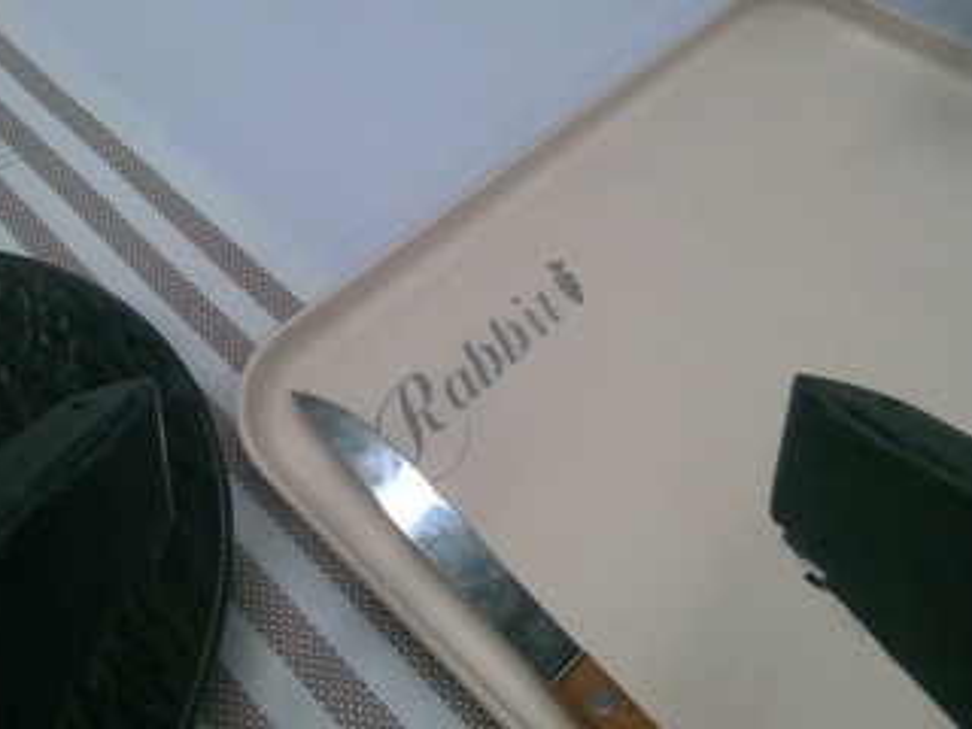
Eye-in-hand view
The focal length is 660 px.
Kindly provide the distance between the beige tray at (779, 205) and the blade at (417, 508). Reply in plain English.
I'd say 7.8 inches.
Give the true size of the blade along its longest axis. Reply in plain English.
Roughly 3.9 inches at its longest.
How far should the jaws open to grab the blade? Reply in plain English.
About 0.6 inches across.
